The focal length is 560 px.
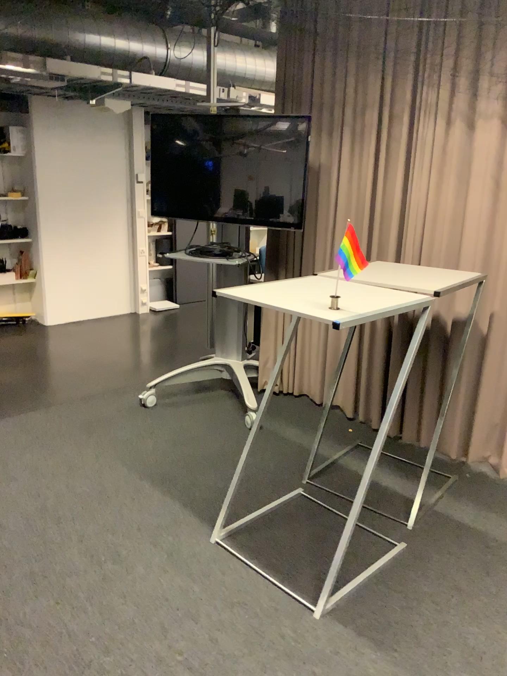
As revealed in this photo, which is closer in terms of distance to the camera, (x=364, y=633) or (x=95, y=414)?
(x=364, y=633)

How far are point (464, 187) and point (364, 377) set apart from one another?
3.95 feet

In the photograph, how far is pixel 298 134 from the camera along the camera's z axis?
3.30m

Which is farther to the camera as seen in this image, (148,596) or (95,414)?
(95,414)

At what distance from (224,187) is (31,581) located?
2.43 meters

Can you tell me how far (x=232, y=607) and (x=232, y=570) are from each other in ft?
0.66

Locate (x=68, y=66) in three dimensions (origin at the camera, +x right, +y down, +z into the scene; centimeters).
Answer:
(-125, -180, 383)

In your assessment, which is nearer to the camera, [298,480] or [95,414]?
[298,480]

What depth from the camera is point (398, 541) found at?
96.2 inches

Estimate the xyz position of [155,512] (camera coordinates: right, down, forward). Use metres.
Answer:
(-0.45, 0.84, 2.59)

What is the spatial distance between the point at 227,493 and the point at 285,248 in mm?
1832

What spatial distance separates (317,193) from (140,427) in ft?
6.21

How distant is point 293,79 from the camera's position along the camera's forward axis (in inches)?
140

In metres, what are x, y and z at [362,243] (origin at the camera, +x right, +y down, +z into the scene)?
(0.67, -0.53, 3.42)

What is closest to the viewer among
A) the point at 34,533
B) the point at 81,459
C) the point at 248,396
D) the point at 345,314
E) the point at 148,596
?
the point at 345,314

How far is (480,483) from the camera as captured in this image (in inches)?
116

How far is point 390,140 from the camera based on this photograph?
314 cm

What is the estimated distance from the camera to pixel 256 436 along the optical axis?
3400mm

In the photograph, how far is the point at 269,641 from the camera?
1.91 meters

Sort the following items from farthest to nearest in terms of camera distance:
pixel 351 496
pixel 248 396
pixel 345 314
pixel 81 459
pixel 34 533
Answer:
pixel 248 396, pixel 81 459, pixel 351 496, pixel 34 533, pixel 345 314

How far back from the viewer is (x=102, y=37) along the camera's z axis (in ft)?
13.4

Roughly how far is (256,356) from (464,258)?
163 centimetres

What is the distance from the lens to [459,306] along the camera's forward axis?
9.51ft
